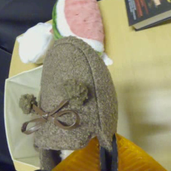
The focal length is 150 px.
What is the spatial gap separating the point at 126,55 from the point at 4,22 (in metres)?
0.77

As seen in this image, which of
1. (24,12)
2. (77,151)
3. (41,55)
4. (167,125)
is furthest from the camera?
(24,12)

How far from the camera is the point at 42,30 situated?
1.691 feet

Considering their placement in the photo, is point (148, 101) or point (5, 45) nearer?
point (148, 101)

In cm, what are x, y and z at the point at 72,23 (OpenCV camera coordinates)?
(-4.2, -19.1, 38.4)

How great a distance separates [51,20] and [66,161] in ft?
2.32

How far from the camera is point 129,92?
39.5 centimetres

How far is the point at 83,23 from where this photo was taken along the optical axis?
0.38 meters

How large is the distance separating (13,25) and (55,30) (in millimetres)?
569

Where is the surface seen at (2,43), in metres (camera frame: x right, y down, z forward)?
(-0.615, -0.316, 0.933)

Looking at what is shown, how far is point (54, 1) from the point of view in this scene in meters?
0.64

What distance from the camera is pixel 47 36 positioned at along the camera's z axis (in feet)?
1.68

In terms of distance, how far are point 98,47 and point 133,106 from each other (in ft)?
0.67

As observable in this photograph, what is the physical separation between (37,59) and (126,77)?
1.040 feet

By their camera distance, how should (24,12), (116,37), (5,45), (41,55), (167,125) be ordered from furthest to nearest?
(5,45) → (24,12) → (41,55) → (116,37) → (167,125)

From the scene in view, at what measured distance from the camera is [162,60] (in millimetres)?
368

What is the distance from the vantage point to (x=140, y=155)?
0.10 meters

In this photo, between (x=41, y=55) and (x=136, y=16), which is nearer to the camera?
(x=136, y=16)

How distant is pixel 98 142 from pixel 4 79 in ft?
3.58

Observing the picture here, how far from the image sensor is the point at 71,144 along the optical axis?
4.76 inches

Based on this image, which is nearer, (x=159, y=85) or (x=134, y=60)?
(x=159, y=85)

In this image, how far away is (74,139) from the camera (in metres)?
0.12

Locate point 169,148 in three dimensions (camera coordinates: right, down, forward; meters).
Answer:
(0.193, 0.186, 0.302)
